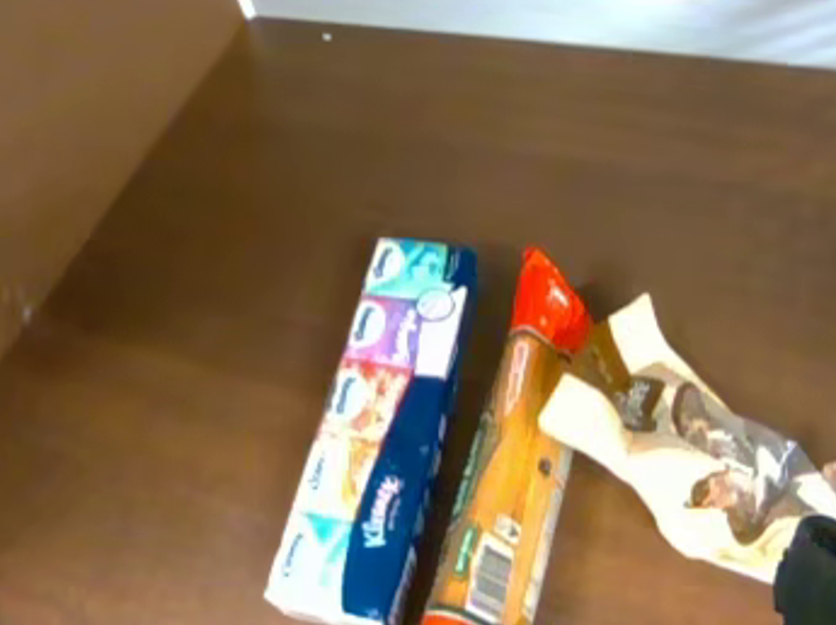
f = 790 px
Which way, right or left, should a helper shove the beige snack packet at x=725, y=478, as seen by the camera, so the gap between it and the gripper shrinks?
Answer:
left
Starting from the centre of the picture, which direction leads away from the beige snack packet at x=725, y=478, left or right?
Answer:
left
